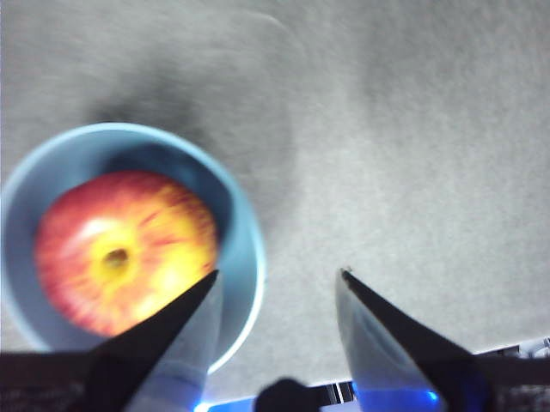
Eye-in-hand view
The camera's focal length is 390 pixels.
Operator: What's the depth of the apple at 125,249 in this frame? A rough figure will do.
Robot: Depth: 17 cm.
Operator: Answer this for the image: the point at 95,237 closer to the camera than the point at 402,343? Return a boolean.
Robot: false
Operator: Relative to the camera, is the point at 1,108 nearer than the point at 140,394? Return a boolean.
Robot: false
